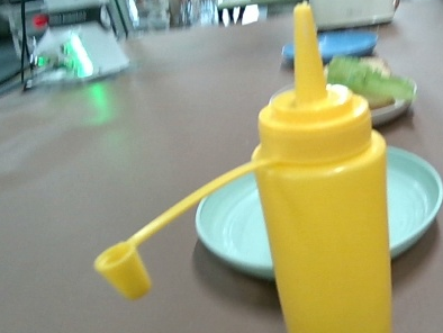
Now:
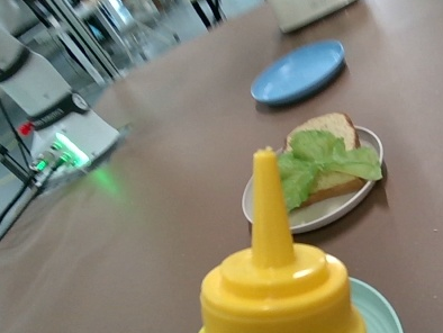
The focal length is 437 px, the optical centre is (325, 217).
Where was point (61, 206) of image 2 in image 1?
[51, 98]
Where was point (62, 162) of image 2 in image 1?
[64, 66]
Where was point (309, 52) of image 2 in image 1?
[342, 39]
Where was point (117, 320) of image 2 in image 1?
[106, 168]
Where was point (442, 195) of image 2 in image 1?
out of view
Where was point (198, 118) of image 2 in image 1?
[218, 66]
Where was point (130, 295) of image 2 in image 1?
[126, 154]
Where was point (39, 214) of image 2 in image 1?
[24, 101]
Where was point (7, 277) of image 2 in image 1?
out of view
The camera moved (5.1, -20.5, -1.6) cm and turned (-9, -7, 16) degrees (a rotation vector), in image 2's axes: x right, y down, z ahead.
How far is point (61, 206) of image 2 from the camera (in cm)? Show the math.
In image 1: (51, 98)
Lens distortion: small
With the camera's turn undone = (51, 98) rotated by (9, 7, -16) degrees = (81, 105)
Parallax in y = 105 - 206 = -101 px
Pixels from centre = 105 - 217 = -112 px
Depth = (focal length * move down - pixels from centre * move ahead) / parallax = (437 * (-20.5) - (-112) * (-1.6)) / (-101) = (-8958.5 - 179.2) / (-101) = -9137.7 / (-101) = 90.5 cm
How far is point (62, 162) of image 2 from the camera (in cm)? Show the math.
In image 1: (64, 66)
Lens distortion: small
With the camera's turn undone = (64, 66) rotated by (9, 7, -16) degrees = (80, 71)
Parallax in y = 71 - 162 = -91 px
Pixels from centre = 71 - 217 = -146 px
Depth = (focal length * move down - pixels from centre * move ahead) / parallax = (437 * (-20.5) - (-146) * (-1.6)) / (-91) = (-8958.5 - 233.6) / (-91) = -9192.1 / (-91) = 101.0 cm
